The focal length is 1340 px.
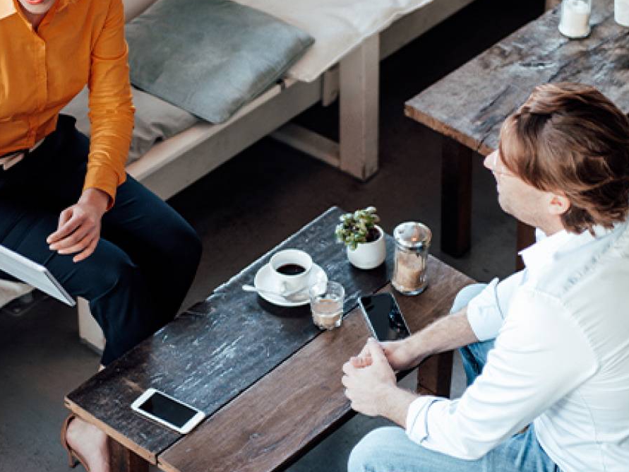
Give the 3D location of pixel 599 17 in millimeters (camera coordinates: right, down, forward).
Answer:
(803, -617, 3833)

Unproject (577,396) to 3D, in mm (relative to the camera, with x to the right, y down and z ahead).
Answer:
(410, 251, 2137)

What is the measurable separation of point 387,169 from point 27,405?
54.4 inches

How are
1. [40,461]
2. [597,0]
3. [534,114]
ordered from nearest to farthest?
1. [534,114]
2. [40,461]
3. [597,0]

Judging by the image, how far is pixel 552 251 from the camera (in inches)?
83.4

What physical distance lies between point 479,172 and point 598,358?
6.76 ft

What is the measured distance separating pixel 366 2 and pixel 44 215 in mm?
1384

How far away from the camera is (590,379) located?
2.10 m

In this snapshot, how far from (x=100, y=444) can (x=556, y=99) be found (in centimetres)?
142

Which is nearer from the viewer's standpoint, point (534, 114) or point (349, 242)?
point (534, 114)

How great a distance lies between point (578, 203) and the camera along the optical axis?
2074 mm

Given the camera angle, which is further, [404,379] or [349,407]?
[404,379]

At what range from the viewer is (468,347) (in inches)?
107

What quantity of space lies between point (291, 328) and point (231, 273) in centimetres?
86

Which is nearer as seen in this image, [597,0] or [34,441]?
[34,441]

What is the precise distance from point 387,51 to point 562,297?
2.47 meters

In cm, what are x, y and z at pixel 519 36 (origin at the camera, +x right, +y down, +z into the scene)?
(57, -56, 379)

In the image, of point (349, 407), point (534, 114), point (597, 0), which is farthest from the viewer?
point (597, 0)

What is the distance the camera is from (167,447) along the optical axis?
8.56ft

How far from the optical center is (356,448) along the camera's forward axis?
2.47 m

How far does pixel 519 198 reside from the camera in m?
2.14

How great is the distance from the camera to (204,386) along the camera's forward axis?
2745 millimetres

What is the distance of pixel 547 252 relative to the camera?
2.13 metres
